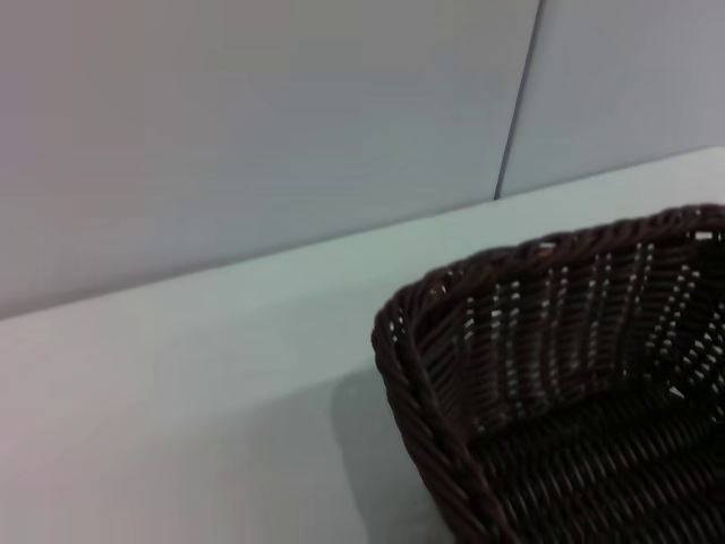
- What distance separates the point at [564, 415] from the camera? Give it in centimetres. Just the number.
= 43.0
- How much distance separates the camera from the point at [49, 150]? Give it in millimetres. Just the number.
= 420
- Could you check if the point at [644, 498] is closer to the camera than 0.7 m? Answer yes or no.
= yes
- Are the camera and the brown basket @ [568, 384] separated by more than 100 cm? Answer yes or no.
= no
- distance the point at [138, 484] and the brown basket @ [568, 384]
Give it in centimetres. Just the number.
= 26.4
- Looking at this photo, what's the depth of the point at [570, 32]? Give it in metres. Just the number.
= 0.500
